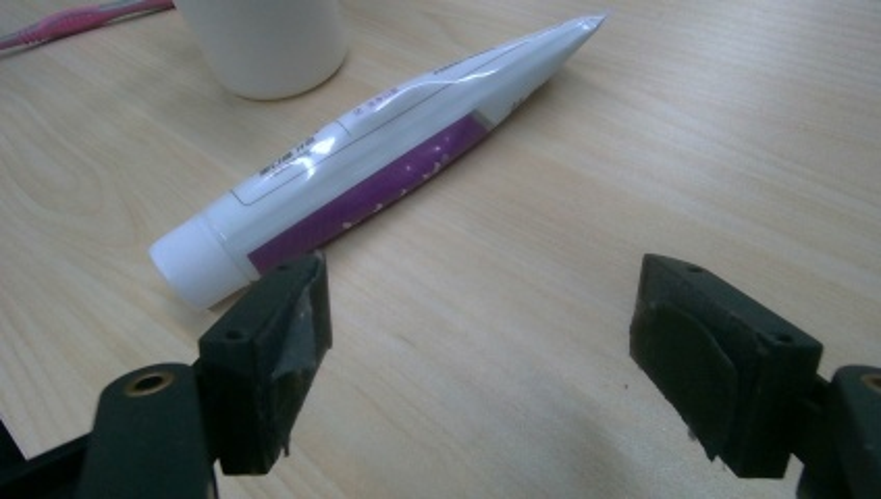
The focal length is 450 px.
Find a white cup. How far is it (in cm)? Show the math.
Position in the image: (271, 42)
Endpoints: (202, 49), (345, 49)
Apparent span = 345 - 202 = 143 px
Physical span: about 6.6 cm
Depth = focal length * physical span / apparent span = 450 * 6.6 / 143 = 20.8 cm
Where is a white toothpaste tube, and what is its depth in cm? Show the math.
Position in the image: (381, 150)
Endpoints: (358, 106), (410, 191)
Apparent span = sqrt((410 - 358)^2 + (191 - 106)^2) = 100 px
Physical span: about 3.6 cm
Depth = focal length * physical span / apparent span = 450 * 3.6 / 100 = 16.2 cm
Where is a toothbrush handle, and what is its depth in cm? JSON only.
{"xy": [57, 28], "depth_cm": 28.0}
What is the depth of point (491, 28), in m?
0.24
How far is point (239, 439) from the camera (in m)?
0.07
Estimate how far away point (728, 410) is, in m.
0.07
